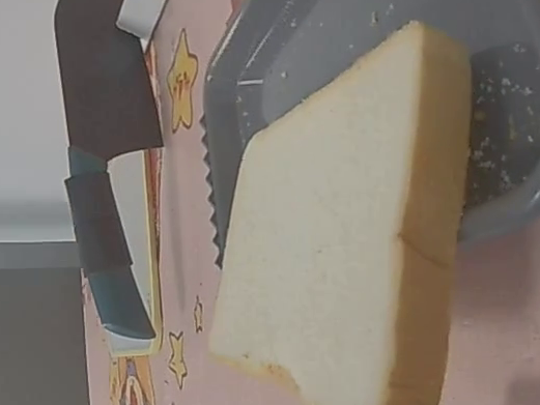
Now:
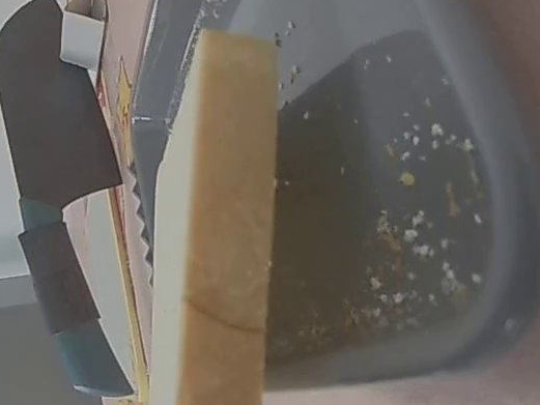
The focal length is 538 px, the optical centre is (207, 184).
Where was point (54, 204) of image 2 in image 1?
[100, 156]
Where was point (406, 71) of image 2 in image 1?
[488, 46]
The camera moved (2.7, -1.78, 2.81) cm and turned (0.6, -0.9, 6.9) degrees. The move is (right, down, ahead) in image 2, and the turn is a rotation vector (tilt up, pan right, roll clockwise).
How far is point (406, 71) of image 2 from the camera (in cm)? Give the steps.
Match in image 1: (488, 46)
Lens distortion: too large to triangulate
Depth ≈ 6.9 cm
